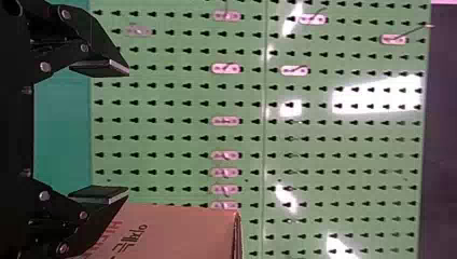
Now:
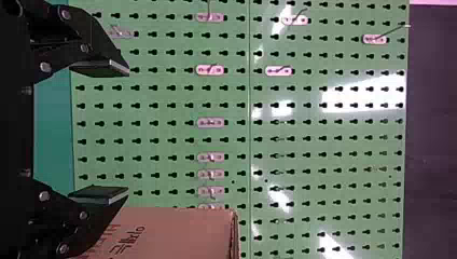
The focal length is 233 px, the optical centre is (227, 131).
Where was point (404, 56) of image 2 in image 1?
[424, 57]
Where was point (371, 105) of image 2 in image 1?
[388, 106]
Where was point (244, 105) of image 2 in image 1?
[259, 104]
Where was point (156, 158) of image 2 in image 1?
[171, 155]
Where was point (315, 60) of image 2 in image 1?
[332, 60]
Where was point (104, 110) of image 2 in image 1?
[120, 107]
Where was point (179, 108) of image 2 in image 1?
[194, 106]
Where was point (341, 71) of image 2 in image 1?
[357, 72]
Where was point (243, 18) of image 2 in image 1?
[259, 17]
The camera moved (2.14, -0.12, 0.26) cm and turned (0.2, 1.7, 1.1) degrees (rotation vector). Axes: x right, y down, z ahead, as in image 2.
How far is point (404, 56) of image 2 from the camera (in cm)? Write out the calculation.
In image 1: (424, 57)
Lens distortion: small
Corrected for the turn = (424, 57) rotated by (-0.2, -1.7, -1.1) degrees = (411, 56)
Disparity in x = 411 - 404 = 7 px, too small to triangulate
Estimated depth ≈ 69.8 cm
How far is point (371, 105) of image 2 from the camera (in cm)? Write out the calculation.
In image 1: (388, 106)
Lens distortion: small
Corrected for the turn = (388, 106) rotated by (-0.2, -1.7, -1.1) degrees = (377, 104)
Disparity in x = 377 - 371 = 6 px, too small to triangulate
Estimated depth ≈ 71.0 cm
